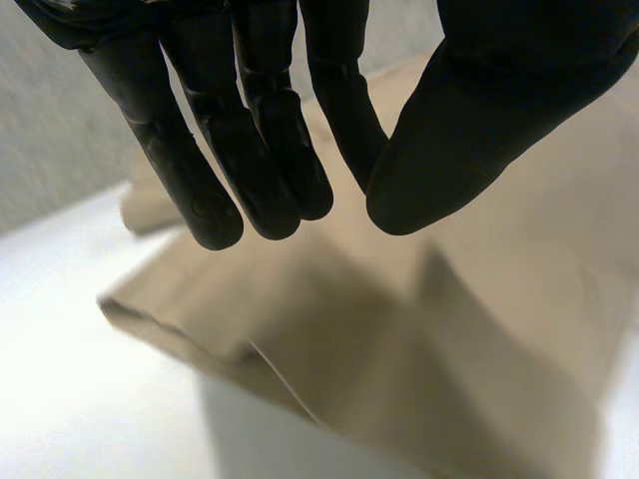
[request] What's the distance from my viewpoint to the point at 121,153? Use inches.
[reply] approximately 25.1 inches
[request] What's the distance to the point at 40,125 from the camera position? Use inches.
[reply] approximately 22.8 inches
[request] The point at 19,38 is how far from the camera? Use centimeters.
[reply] approximately 53.9 centimeters
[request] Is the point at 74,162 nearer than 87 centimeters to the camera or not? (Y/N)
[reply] Y
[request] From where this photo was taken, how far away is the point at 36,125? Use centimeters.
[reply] approximately 57.8 centimeters
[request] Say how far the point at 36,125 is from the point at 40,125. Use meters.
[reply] approximately 0.005 meters
